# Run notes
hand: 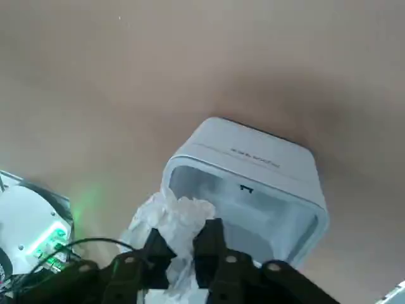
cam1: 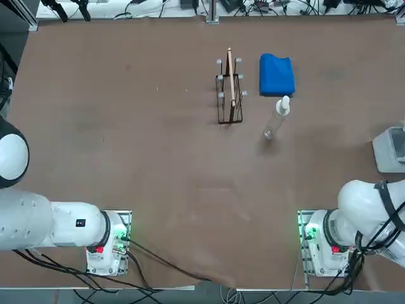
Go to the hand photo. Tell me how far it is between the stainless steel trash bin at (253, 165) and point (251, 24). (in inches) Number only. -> 5.8
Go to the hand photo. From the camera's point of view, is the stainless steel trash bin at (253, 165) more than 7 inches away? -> Yes.
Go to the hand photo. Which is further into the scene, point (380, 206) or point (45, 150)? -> point (45, 150)
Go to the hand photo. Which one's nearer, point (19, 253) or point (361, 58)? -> point (361, 58)
